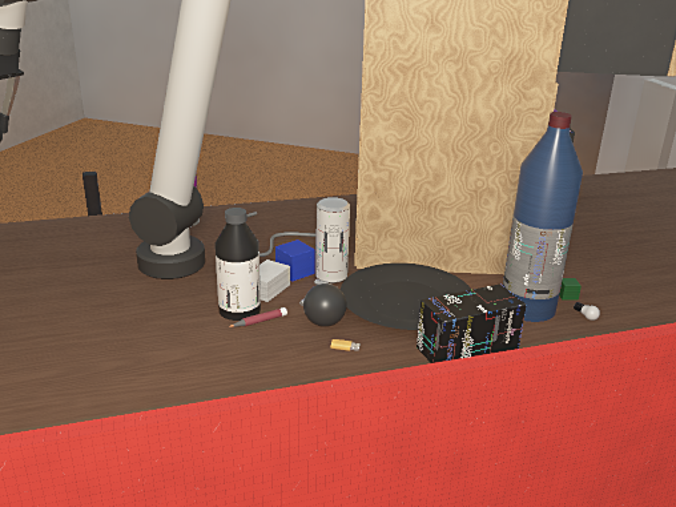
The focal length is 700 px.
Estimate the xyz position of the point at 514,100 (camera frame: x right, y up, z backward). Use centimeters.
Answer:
(27.1, 23.5, -107.2)

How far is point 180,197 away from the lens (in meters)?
1.12

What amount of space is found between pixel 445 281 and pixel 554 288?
18.3 cm

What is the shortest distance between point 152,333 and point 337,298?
268mm

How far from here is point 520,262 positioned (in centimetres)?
103.6

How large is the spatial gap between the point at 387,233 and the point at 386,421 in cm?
49.5

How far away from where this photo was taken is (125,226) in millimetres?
1338

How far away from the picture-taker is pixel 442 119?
3.575 feet

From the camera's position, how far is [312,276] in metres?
1.18

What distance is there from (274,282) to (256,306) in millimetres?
65

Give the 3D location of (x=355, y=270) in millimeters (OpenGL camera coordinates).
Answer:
(31, -30, -1203)

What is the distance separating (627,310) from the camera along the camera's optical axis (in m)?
1.10

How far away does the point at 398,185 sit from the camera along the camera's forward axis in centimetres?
114.1

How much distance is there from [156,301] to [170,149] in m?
0.23

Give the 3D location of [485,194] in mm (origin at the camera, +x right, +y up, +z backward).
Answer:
(240, 96, -1142)

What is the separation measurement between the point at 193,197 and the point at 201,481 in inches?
22.61

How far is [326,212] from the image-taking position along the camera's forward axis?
43.36 inches

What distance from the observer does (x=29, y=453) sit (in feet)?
2.04
